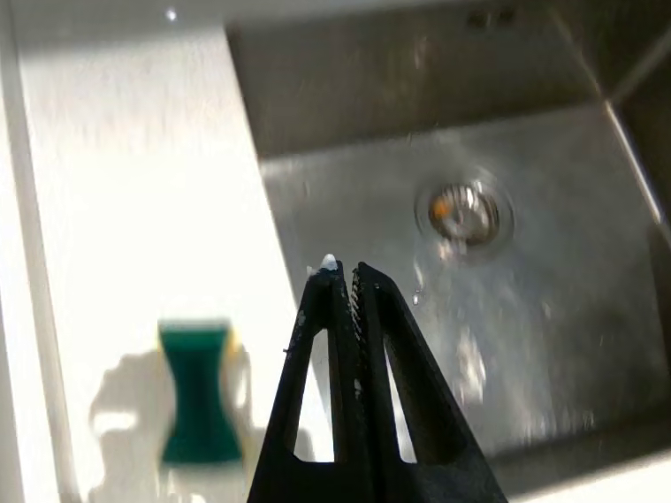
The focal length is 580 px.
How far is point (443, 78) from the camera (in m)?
0.609
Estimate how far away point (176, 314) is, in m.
0.345
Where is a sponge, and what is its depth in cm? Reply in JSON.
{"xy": [202, 442], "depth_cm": 32.0}
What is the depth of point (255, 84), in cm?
54.0
